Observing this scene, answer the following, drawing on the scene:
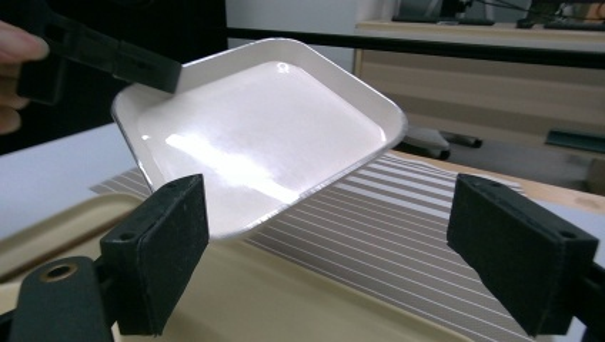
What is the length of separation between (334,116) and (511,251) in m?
0.167

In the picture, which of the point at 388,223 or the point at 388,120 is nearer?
the point at 388,120

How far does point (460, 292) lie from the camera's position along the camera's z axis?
9.20 inches

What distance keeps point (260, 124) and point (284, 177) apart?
5.0 cm

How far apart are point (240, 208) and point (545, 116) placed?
1371 millimetres

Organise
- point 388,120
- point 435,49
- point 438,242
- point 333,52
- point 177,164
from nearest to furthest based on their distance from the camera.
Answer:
point 177,164 → point 388,120 → point 438,242 → point 435,49 → point 333,52

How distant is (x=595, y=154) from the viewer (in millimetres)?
1128

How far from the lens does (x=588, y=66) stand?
2.585 feet

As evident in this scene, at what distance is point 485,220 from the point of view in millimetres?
82

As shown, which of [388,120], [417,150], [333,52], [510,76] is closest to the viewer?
[388,120]

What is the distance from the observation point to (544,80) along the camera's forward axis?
3.603 feet

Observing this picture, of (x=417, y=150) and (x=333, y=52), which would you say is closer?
(x=333, y=52)

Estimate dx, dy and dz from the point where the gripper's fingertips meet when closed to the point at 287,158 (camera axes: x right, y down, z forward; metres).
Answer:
(-0.018, -0.014, 0.087)

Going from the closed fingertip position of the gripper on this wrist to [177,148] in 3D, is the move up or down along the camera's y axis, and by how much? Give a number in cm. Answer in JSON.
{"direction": "up", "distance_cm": 2.1}

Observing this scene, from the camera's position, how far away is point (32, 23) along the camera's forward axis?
0.153m

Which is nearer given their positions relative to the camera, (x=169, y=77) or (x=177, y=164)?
(x=177, y=164)

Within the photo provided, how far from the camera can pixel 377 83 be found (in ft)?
4.592

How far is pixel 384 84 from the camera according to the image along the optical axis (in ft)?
4.545

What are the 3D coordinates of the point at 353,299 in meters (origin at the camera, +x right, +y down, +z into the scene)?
(0.036, 0.090, 0.216)

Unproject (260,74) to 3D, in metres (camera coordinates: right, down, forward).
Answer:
(-0.034, -0.078, 0.253)

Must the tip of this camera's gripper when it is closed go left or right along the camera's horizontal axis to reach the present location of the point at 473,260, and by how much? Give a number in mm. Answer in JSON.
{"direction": "right", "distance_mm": 40}

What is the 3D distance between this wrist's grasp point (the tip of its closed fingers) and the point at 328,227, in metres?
0.192

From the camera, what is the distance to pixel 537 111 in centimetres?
115.2

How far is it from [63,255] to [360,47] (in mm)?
1035

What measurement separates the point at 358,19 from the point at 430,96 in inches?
17.45

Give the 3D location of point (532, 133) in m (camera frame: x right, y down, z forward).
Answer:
(0.894, -0.144, 1.190)

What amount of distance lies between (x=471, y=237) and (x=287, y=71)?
0.205 m
